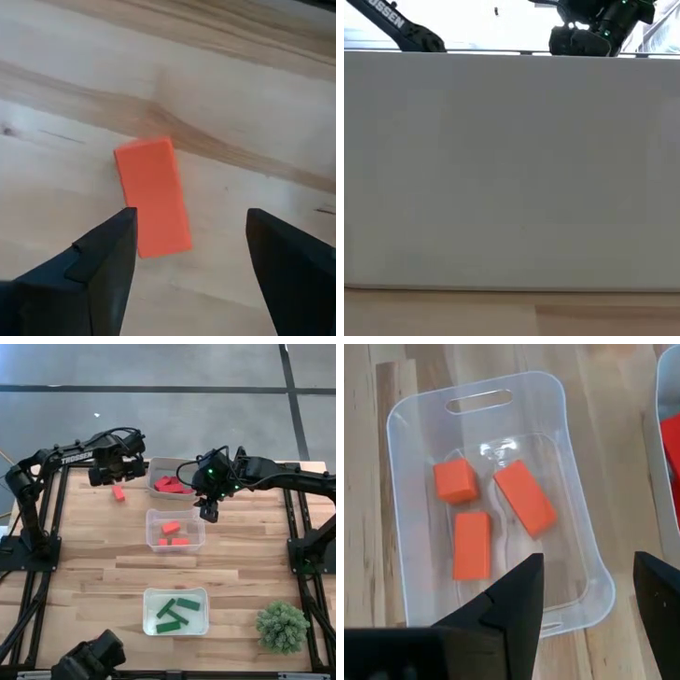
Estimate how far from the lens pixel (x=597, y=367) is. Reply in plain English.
Close to 32.9 cm.
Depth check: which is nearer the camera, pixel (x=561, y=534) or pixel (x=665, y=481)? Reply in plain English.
That would be pixel (x=665, y=481).
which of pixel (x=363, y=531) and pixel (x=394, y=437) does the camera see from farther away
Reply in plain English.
I think pixel (x=363, y=531).
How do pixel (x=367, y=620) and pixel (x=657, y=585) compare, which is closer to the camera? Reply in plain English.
Pixel (x=657, y=585) sits closer.
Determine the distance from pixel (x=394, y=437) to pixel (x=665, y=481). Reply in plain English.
Best guess: 22.0 cm.
